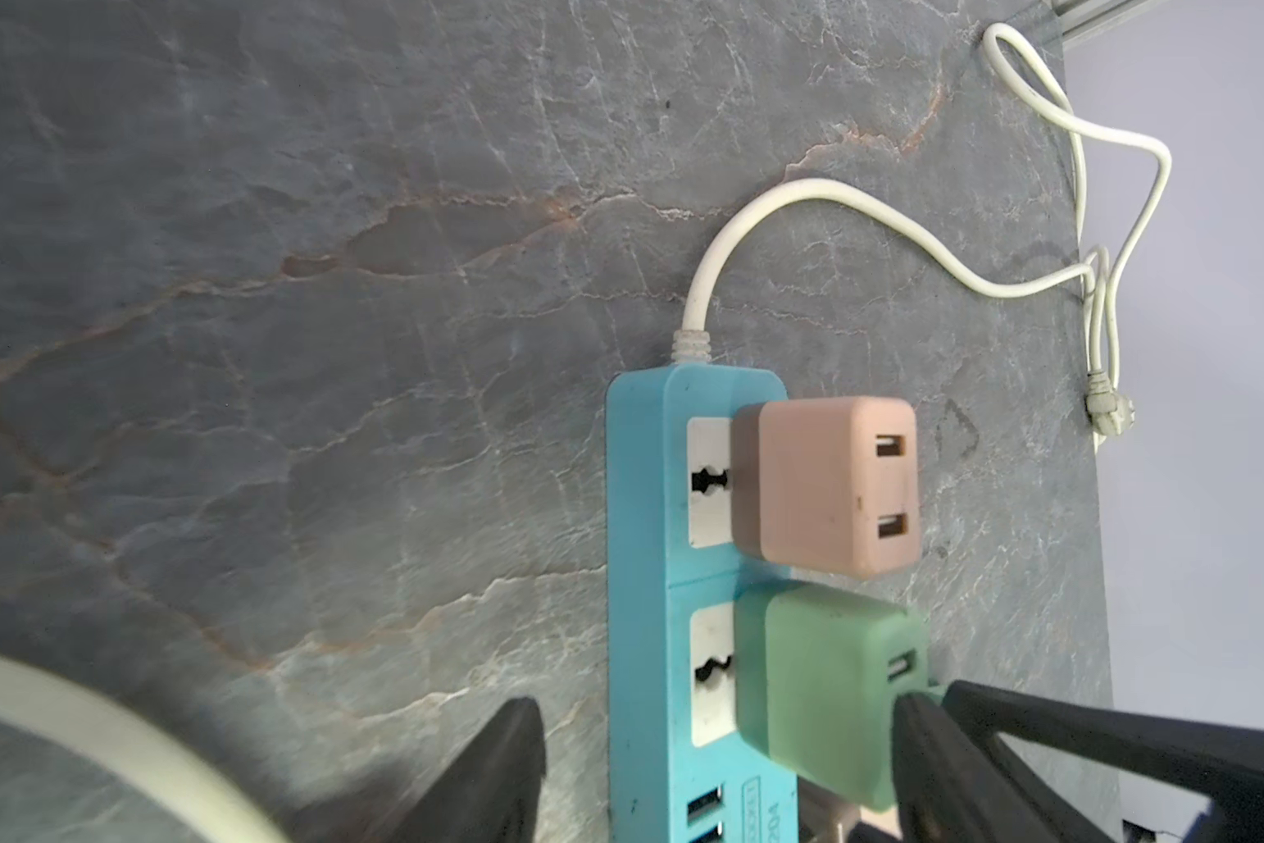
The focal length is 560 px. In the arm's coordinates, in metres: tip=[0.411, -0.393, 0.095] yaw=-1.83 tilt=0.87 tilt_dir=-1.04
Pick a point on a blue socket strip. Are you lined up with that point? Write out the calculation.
Blue socket strip: pixel (652, 612)
Going straight down, the gripper lands at: (523, 638)
Error right in the picture ≈ 0.026 m
Error up in the picture ≈ 0.007 m
Picture right, in the arm's axes = (cos(yaw), sin(yaw)) = (cos(-1.83), sin(-1.83)) = (-0.256, -0.967)
Picture up, in the arm's axes = (-sin(yaw), cos(yaw)) = (0.967, -0.256)
Move = error right · picture right + error up · picture up = 0.026 · (-0.256, -0.967) + 0.007 · (0.967, -0.256) = (0.000, -0.027) m
New position = tip + move = (0.411, -0.393) + (0.000, -0.027) = (0.411, -0.420) m
Distance to move = √(0.000² + (-0.027)²) = 0.027 m
Lined up (within 0.02 m)? 0.027 ≥ 0.02, so no
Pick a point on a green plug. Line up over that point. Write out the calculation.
Green plug: pixel (821, 689)
Going straight down, the gripper lands at: (523, 638)
Error right in the picture ≈ 0.050 m
Error up in the picture ≈ -0.008 m
Picture right, in the arm's axes = (cos(yaw), sin(yaw)) = (cos(-1.83), sin(-1.83)) = (-0.256, -0.967)
Picture up, in the arm's axes = (-sin(yaw), cos(yaw)) = (0.967, -0.256)
Move = error right · picture right + error up · picture up = 0.050 · (-0.256, -0.967) + (-0.008) · (0.967, -0.256) = (-0.021, -0.046) m
New position = tip + move = (0.411, -0.393) + (-0.021, -0.046) = (0.390, -0.439) m
Distance to move = √((-0.021)² + (-0.046)²) = 0.051 m
Already lined up (within 0.02 m)? 0.051 ≥ 0.02, so no
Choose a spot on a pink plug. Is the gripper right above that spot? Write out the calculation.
Pink plug: pixel (831, 486)
Going straight down, the gripper lands at: (523, 638)
Error right in the picture ≈ 0.046 m
Error up in the picture ≈ 0.039 m
Picture right, in the arm's axes = (cos(yaw), sin(yaw)) = (cos(-1.83), sin(-1.83)) = (-0.256, -0.967)
Picture up, in the arm's axes = (-sin(yaw), cos(yaw)) = (0.967, -0.256)
Move = error right · picture right + error up · picture up = 0.046 · (-0.256, -0.967) + 0.039 · (0.967, -0.256) = (0.026, -0.054) m
New position = tip + move = (0.411, -0.393) + (0.026, -0.054) = (0.437, -0.447) m
Distance to move = √(0.026² + (-0.054)²) = 0.060 m
Lined up (within 0.02 m)? 0.060 ≥ 0.02, so no
